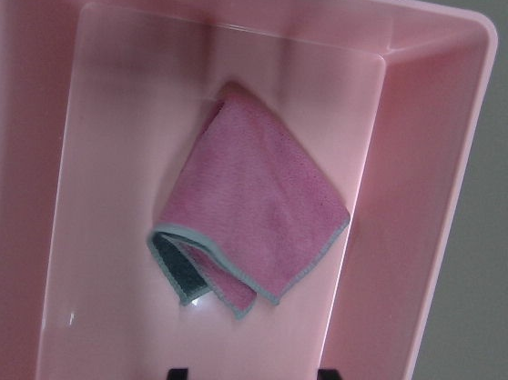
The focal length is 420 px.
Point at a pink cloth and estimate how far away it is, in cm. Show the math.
Position in the image: (254, 214)
Edges: (191, 262), (302, 147)
Apparent span = sqrt((302 - 191)^2 + (262 - 147)^2) = 160 px
Actual span: about 11.6 cm
Distance = focal length * actual span / apparent span = 420 * 11.6 / 160 = 30.4 cm
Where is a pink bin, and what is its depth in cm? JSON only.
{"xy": [114, 44], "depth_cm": 29.5}
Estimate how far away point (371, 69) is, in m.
0.304
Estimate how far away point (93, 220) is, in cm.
31.4
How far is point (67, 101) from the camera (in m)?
0.299
